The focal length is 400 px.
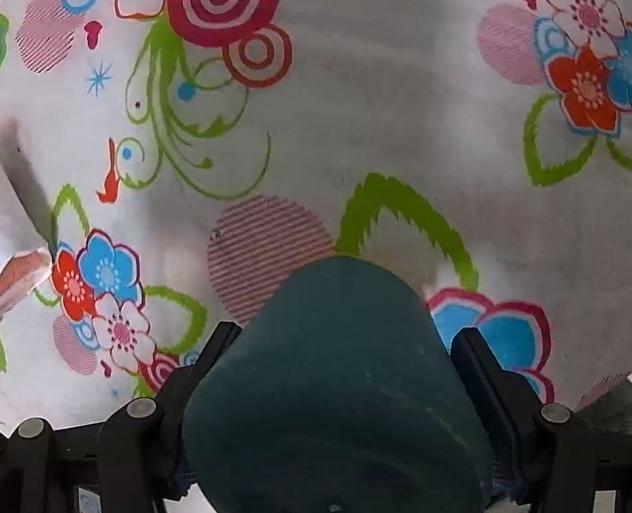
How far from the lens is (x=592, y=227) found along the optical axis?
14.3 centimetres

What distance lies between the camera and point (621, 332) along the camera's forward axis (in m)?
0.149

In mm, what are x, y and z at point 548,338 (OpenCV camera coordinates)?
(104, 39, 156)

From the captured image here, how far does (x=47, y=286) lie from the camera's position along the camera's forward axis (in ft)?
0.649

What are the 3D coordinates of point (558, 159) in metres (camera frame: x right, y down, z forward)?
(0.100, -0.039, 0.140)

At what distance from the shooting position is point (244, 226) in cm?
16.9

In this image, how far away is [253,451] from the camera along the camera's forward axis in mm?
66

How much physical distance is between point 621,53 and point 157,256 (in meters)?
0.236

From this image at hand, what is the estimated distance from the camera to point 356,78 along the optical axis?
148 mm

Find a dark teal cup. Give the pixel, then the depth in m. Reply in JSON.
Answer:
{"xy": [341, 417], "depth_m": 0.062}

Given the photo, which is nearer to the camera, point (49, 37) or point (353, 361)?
point (353, 361)

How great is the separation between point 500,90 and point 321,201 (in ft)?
0.285

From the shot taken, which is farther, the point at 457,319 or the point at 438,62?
the point at 457,319

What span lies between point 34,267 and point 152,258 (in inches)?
3.10

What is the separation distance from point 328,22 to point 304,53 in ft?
0.054

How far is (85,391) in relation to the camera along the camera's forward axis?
209mm

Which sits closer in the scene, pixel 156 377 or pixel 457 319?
pixel 457 319

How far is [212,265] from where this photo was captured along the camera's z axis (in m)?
0.175
